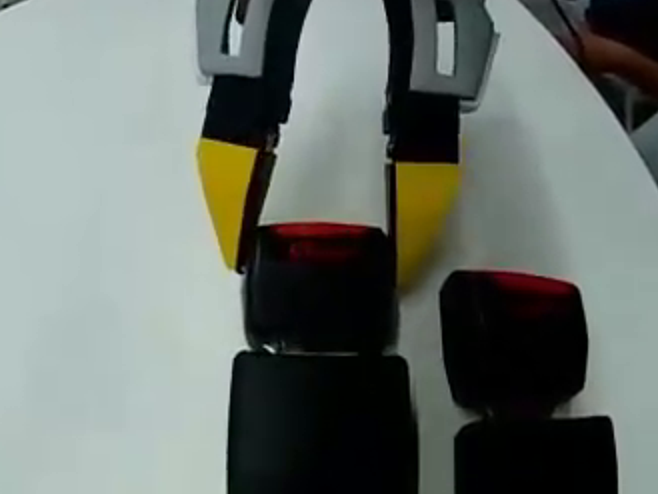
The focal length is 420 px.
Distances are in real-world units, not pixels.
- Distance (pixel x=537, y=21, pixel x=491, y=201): 35.1 centimetres.
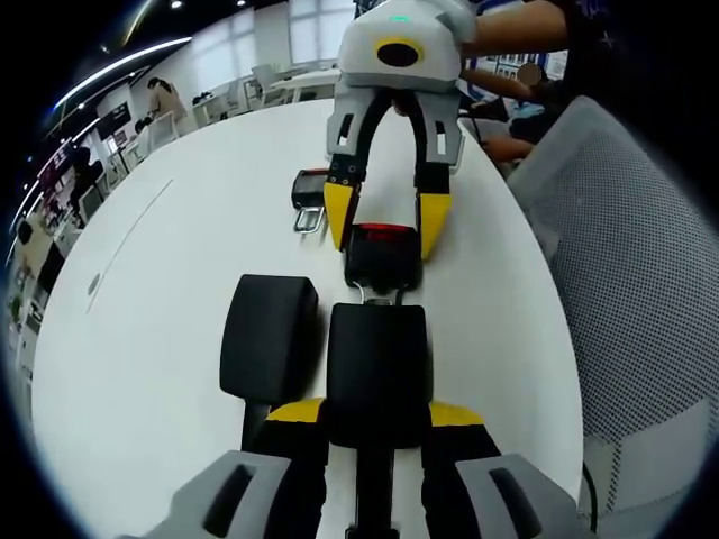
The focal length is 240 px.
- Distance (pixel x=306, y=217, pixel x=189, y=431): 20.2 centimetres.
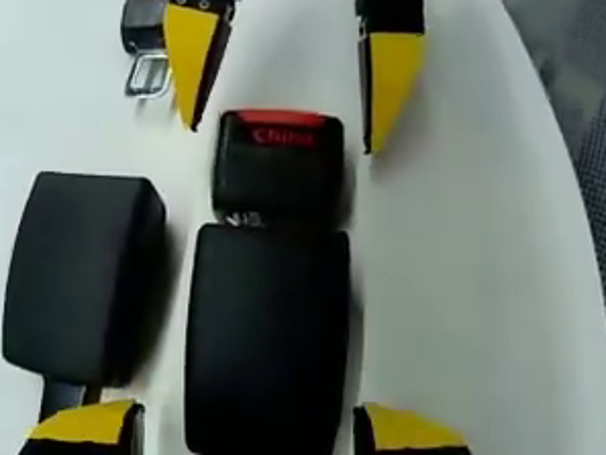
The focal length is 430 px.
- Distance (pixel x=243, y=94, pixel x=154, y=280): 10.8 centimetres.
